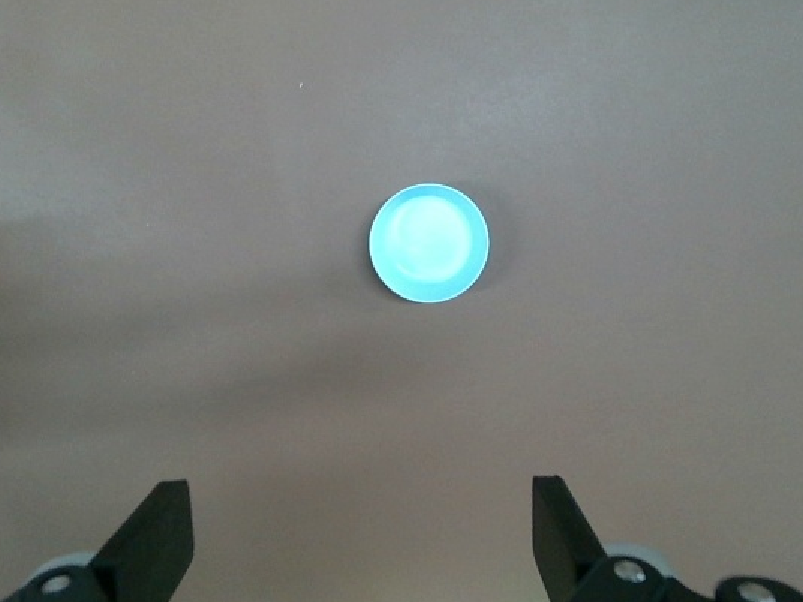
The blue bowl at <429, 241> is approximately 13 centimetres in width.
